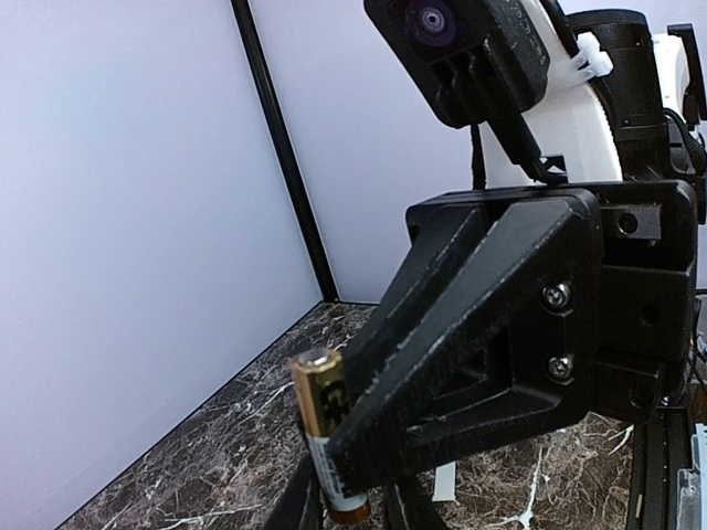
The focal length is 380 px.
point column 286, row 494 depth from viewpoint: 6.9 centimetres.
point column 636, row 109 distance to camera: 11.4 centimetres.
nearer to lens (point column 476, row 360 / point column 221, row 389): Point column 476, row 360.
